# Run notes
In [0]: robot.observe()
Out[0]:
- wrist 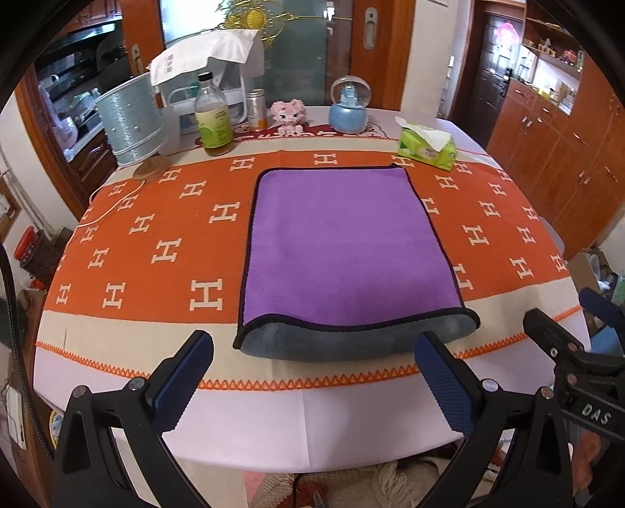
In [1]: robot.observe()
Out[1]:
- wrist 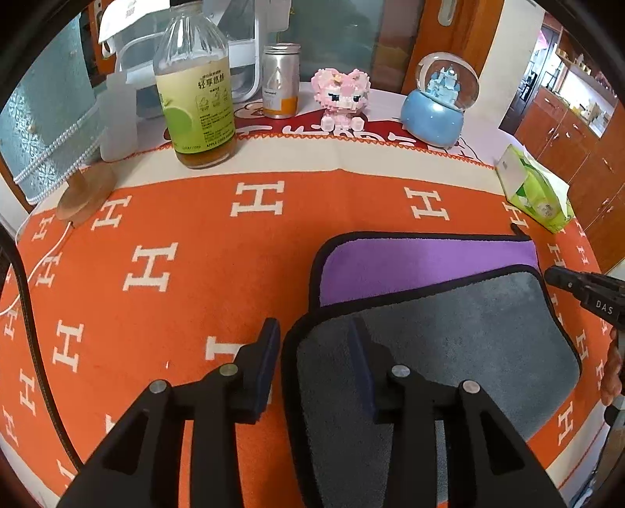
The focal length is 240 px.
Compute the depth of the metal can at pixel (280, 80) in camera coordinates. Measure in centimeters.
24.8 cm

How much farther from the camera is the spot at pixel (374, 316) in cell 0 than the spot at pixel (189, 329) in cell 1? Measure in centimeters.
12.4 cm

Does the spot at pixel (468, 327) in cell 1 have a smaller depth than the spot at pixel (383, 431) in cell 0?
Yes

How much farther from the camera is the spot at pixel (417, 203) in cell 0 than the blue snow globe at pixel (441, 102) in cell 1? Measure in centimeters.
13.7 cm

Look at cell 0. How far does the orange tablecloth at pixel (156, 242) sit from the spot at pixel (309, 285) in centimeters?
26.6 cm

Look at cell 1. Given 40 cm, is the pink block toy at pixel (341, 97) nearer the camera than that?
Yes

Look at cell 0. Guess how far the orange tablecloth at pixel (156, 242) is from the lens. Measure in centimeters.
33.8 cm

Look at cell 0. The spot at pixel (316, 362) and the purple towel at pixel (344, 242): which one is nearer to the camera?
The spot at pixel (316, 362)

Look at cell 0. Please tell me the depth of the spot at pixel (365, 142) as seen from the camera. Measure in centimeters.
51.5 cm

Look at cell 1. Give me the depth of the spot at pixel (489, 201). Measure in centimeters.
25.2 cm

